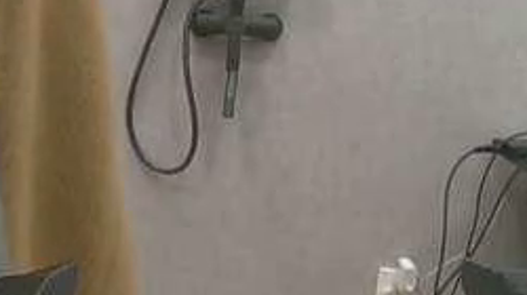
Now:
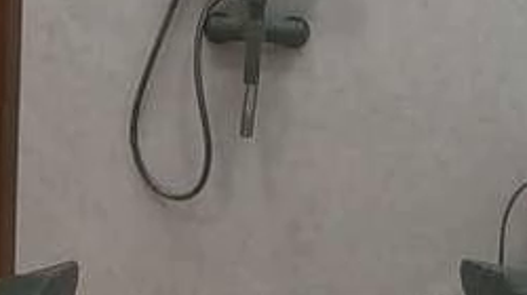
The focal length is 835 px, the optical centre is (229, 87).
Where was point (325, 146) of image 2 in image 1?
[297, 126]
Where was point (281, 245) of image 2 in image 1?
[258, 213]
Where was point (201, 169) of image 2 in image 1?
[188, 146]
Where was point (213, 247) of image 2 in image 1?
[199, 215]
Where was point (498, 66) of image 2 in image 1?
[446, 56]
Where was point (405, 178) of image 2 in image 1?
[366, 153]
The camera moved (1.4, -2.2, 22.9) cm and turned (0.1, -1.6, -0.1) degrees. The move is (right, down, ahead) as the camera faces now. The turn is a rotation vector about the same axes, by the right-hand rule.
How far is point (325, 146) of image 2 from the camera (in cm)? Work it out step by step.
In image 1: (297, 126)
Lens distortion: small
Without the rotation = (297, 126) rotated by (-0.1, 1.6, 0.1) degrees = (320, 128)
Disparity in y = 128 - 146 = -18 px
Pixels from centre = 128 - 87 = 41 px
Depth = (focal length × move down - pixels from centre × move ahead) / disparity = (835 × (-2.2) - 41 × 22.9) / (-18) = (-1837 - 938.9) / (-18) = -2775.9 / (-18) = 154.2 cm
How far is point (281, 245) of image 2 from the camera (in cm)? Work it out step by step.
In image 1: (258, 213)
Lens distortion: small
Without the rotation = (258, 213) rotated by (-0.1, 1.6, 0.1) degrees = (281, 215)
Disparity in y = 215 - 245 = -30 px
Pixels from centre = 215 - 87 = 128 px
Depth = (focal length × move down - pixels from centre × move ahead) / disparity = (835 × (-2.2) - 128 × 22.9) / (-30) = (-1837 - 2931.2) / (-30) = -4768.2 / (-30) = 158.9 cm
